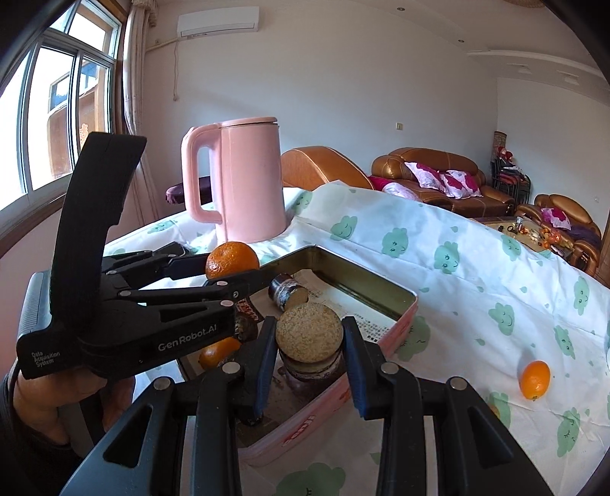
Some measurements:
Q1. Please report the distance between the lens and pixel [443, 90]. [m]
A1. Around 2.23 m.

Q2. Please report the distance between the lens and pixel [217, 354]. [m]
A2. Around 0.16 m.

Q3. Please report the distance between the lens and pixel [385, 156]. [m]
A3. Around 2.43 m.

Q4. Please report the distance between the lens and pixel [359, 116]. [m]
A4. Around 2.21 m.

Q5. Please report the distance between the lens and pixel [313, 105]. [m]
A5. Around 2.03 m.

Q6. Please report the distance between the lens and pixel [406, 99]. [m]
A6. Around 2.21 m.

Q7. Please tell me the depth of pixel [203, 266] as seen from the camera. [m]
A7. Around 0.19 m.

